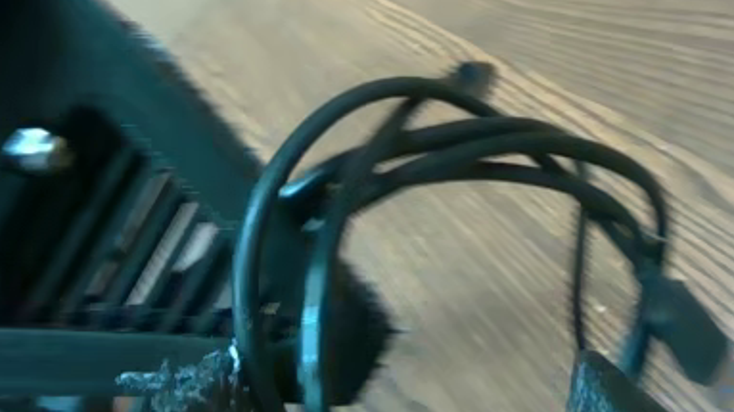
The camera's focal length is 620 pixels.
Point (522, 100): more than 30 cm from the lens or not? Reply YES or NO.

YES

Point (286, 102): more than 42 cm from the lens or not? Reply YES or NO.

YES

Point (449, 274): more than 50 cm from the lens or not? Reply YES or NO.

NO

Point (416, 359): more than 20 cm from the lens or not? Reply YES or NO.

YES

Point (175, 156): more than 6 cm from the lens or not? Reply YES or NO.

YES

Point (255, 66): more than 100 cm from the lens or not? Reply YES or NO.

NO

